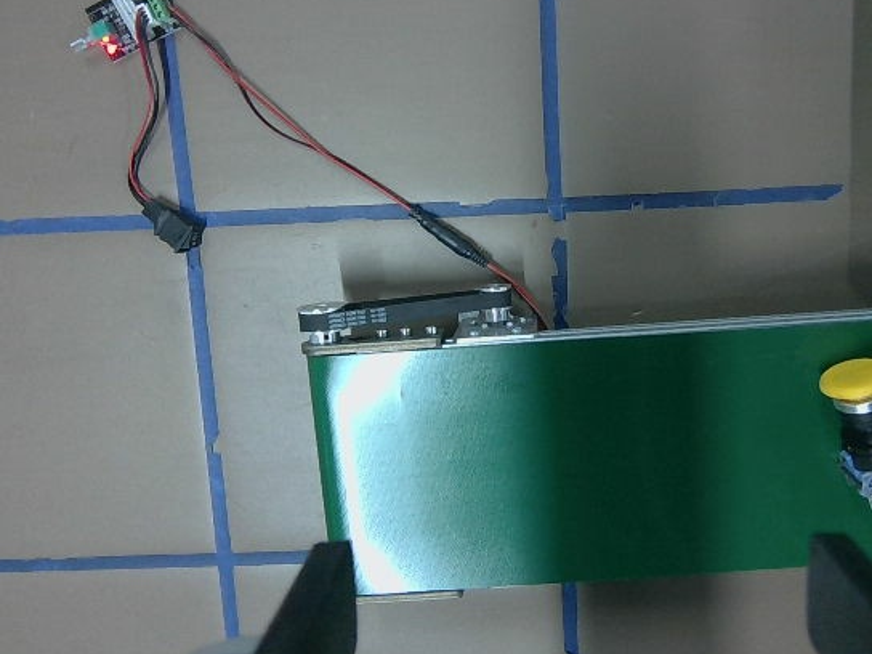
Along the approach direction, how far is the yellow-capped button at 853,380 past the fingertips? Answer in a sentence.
Along the gripper's pointing direction, the yellow-capped button at 853,380 lies ahead of the fingertips by 10.2 in.
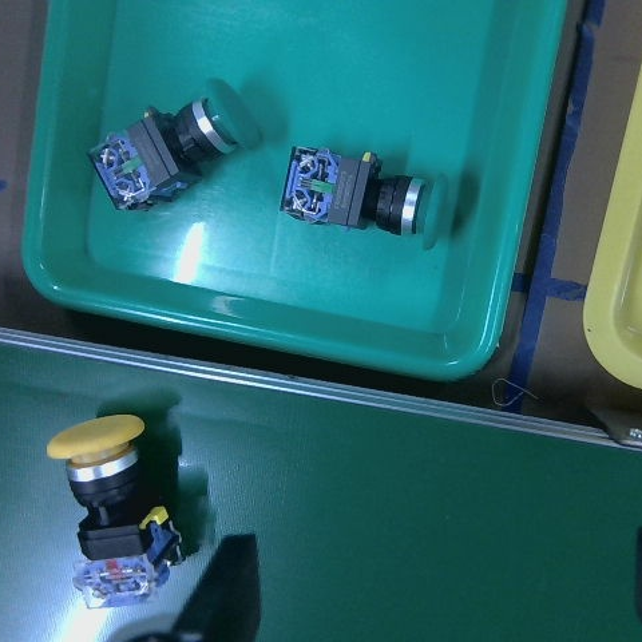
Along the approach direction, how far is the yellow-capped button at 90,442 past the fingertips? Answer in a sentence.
Along the gripper's pointing direction, the yellow-capped button at 90,442 lies ahead of the fingertips by 3.8 in.
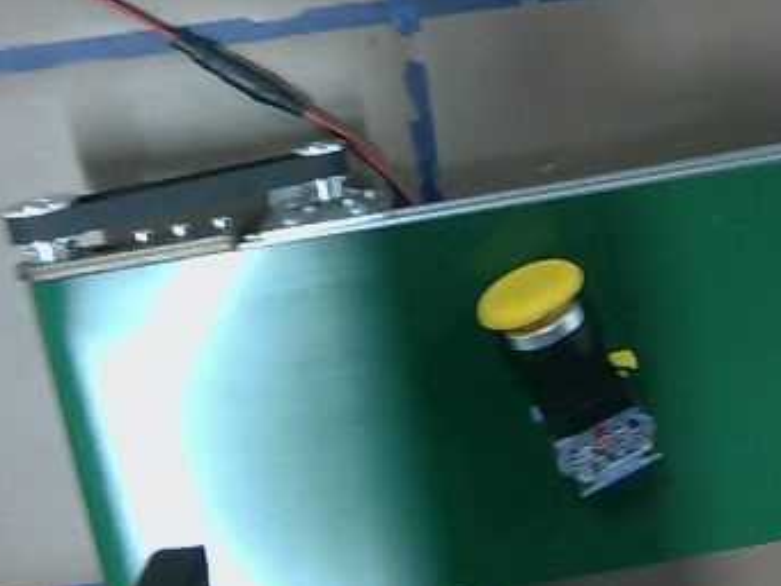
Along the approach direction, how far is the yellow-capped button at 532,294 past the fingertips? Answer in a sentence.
Along the gripper's pointing direction, the yellow-capped button at 532,294 lies ahead of the fingertips by 8.8 in.
